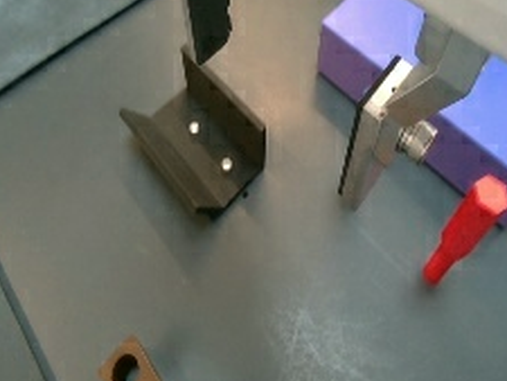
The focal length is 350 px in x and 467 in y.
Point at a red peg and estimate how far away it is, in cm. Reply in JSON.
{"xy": [490, 197], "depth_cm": 22.7}
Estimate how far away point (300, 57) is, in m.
0.429
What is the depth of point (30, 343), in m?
0.286
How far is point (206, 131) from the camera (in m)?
0.370
